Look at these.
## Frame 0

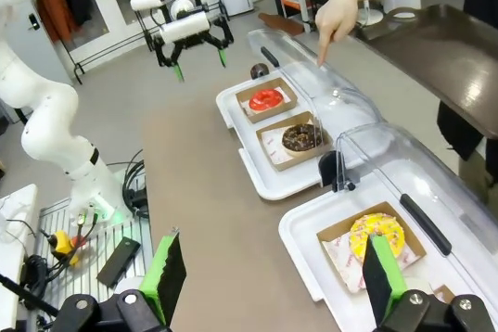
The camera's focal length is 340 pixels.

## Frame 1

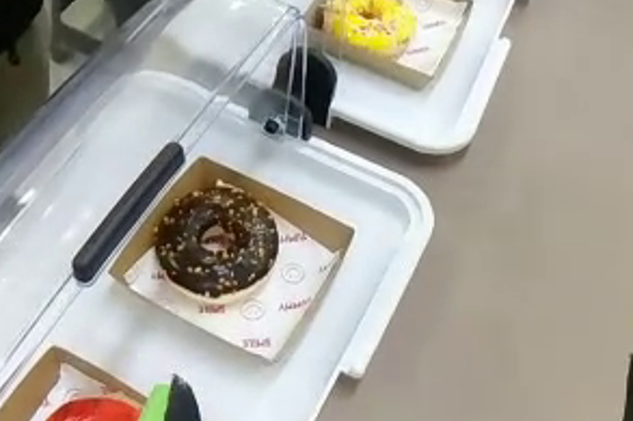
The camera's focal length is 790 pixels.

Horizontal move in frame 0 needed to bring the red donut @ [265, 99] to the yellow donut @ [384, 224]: right.
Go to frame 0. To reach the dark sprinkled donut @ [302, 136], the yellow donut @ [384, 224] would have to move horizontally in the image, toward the left.
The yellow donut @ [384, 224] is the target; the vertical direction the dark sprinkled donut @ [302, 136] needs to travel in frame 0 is down.
